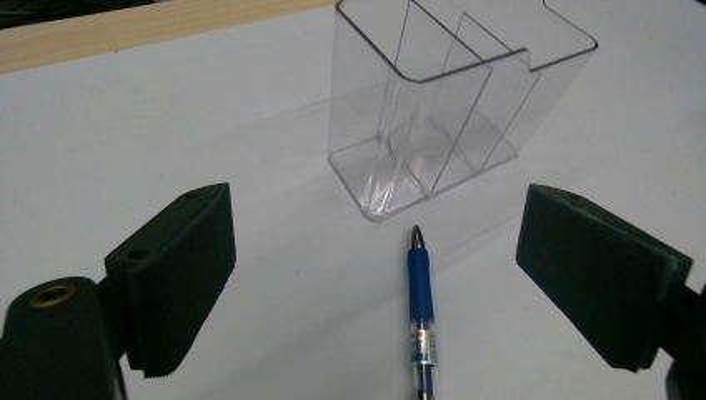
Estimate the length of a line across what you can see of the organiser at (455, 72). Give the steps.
True size ≈ 12.7 cm
Edges: (332, 110), (548, 110)
Size in the image = 548 - 332 = 216 px
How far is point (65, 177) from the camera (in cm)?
21.3
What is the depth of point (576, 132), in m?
0.268
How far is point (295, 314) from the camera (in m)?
0.182
